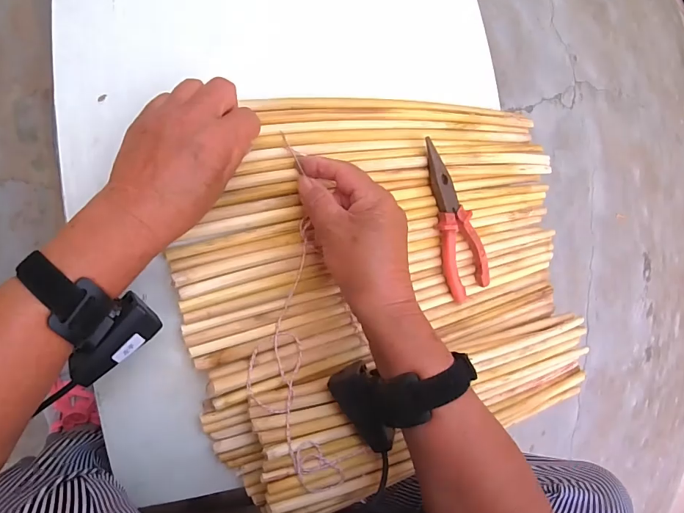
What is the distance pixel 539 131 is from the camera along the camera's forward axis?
808 mm

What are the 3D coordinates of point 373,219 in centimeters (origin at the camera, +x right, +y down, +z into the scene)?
(2.2, -2.5, 30.5)

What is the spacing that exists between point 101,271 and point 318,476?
0.742 feet

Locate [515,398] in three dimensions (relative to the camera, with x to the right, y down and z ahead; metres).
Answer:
(0.193, 0.139, 0.443)

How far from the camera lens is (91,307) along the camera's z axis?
0.728ft

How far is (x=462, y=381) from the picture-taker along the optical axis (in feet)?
0.953

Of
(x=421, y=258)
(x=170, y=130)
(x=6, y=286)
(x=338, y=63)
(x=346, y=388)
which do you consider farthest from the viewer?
(x=421, y=258)

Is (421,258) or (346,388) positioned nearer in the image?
(346,388)

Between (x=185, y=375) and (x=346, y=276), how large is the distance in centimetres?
15.0

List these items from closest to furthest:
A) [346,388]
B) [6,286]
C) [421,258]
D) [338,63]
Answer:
1. [6,286]
2. [346,388]
3. [338,63]
4. [421,258]

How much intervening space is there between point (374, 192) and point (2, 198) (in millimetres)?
405

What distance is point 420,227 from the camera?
41.9cm

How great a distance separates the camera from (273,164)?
34.8cm

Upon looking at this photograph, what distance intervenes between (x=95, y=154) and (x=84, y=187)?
0.027 m

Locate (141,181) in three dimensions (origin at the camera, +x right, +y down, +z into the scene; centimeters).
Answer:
(-11.5, -4.8, 24.6)

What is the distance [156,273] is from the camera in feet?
1.041

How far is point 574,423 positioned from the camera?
0.947 metres

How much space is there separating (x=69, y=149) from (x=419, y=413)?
30.9 centimetres

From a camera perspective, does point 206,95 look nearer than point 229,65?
Yes

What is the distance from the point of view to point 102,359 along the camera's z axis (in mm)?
257

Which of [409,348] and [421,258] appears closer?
[409,348]

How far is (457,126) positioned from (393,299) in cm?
23.4

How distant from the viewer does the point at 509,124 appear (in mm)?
466
